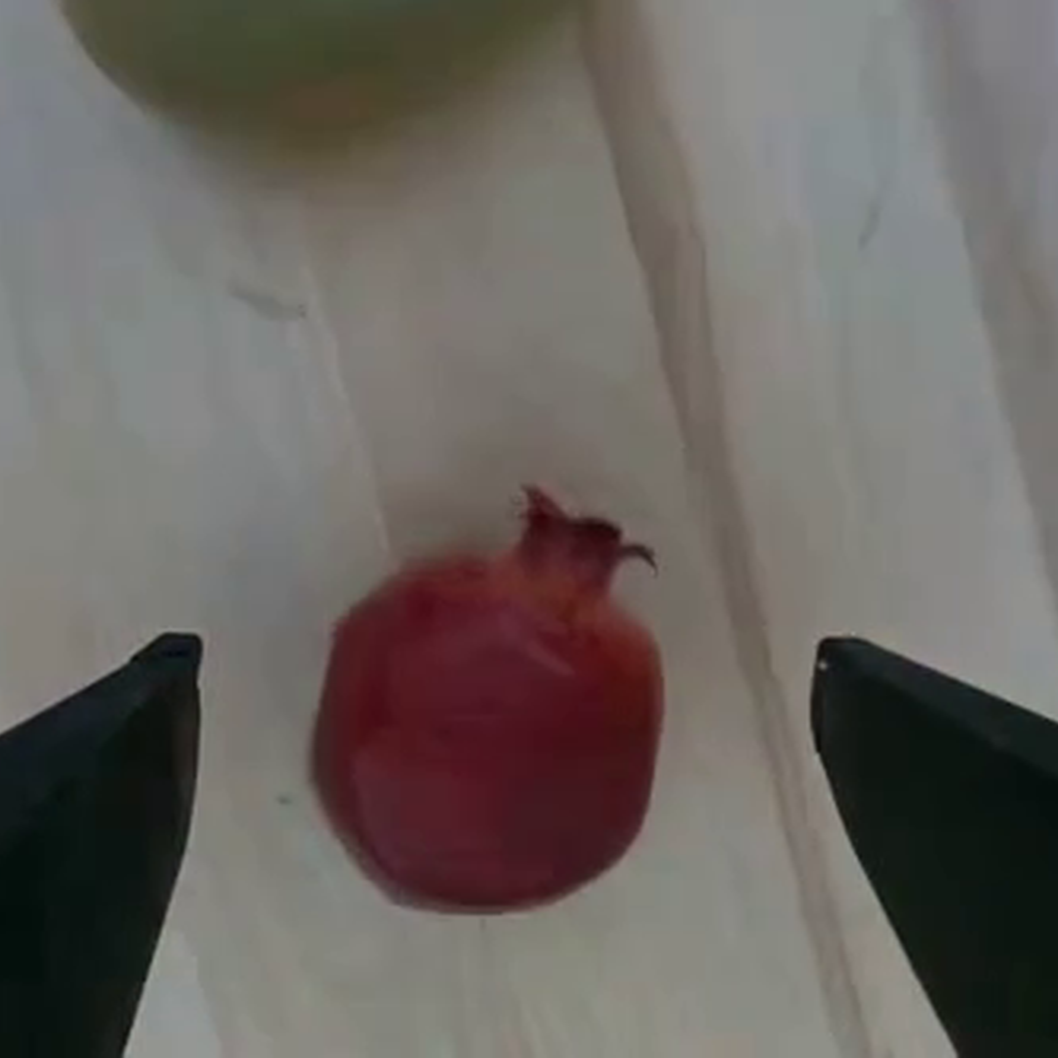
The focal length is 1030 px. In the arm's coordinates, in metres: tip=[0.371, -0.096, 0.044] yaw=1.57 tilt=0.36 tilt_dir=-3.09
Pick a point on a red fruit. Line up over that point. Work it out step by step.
Red fruit: at (490, 732)
Spot straight below the gripper: (496, 659)
Offset right in the picture ≈ -0.001 m
Offset up in the picture ≈ -0.008 m
Picture right, in the arm's axes = (cos(yaw), sin(yaw)) = (cos(1.57), sin(1.57)) = (0.001, 1.000)
Picture up, in the arm's axes = (-sin(yaw), cos(yaw)) = (-1.000, 0.001)
Move = offset right × picture right + offset up × picture up = -0.001 × (0.001, 1.000) + (-0.008) × (-1.000, 0.001) = (0.008, -0.001) m
Goal = tip + move = (0.371, -0.096) + (0.008, -0.001) = (0.379, -0.097) m
Distance to move = √(0.008² + (-0.001)²) = 0.008 m
Lined up before moving (within 0.02 m)? 0.008 < 0.02, so yes
